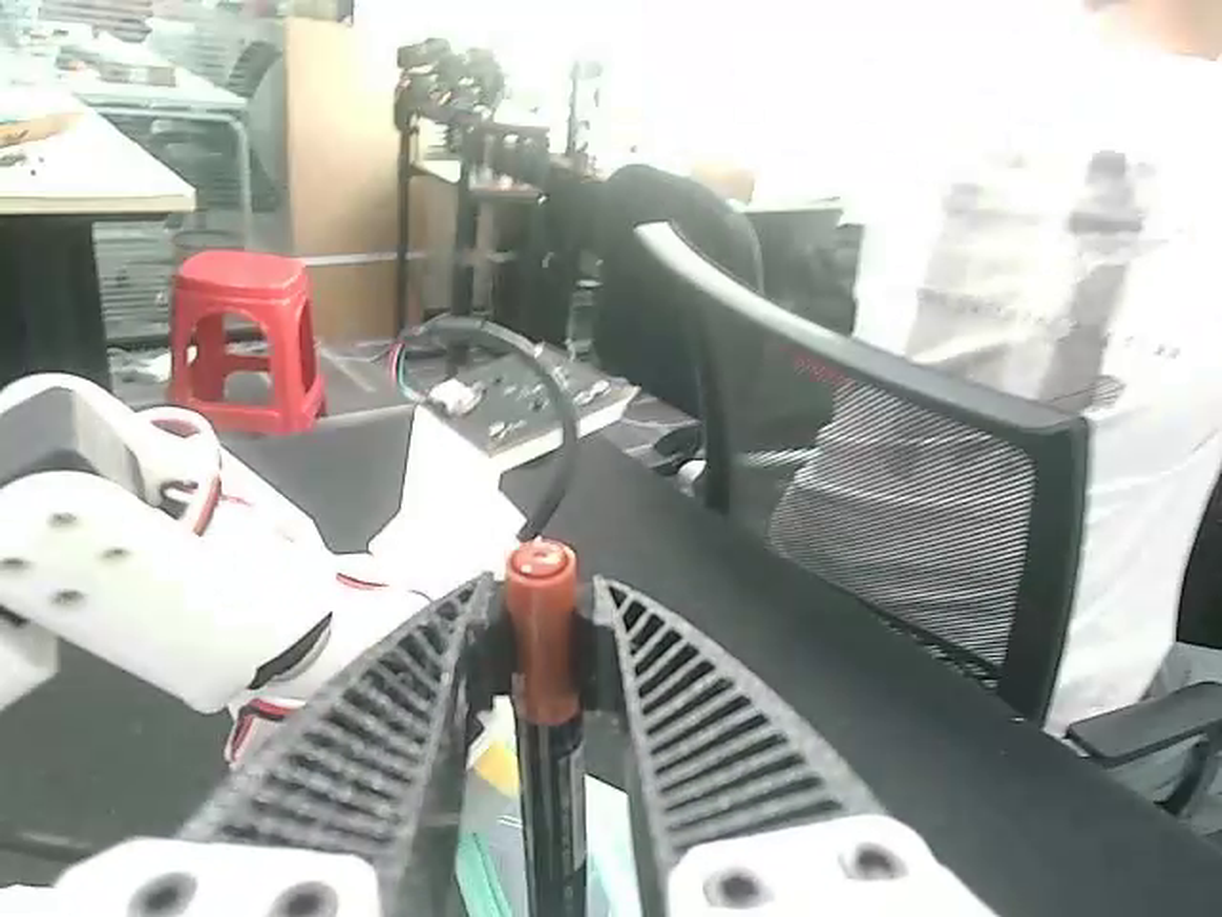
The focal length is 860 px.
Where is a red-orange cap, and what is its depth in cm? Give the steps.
Pixel: (543, 660)
Edges: (543, 539), (543, 725)
Apparent size = 725 − 539 = 186 px
Physical size ≈ 3.0 cm
Depth = focal length × physical size ÷ apparent size = 860 × 3.0 ÷ 186 = 13.9 cm
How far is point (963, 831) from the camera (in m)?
0.45
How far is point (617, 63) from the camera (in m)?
2.52
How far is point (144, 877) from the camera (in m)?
0.07
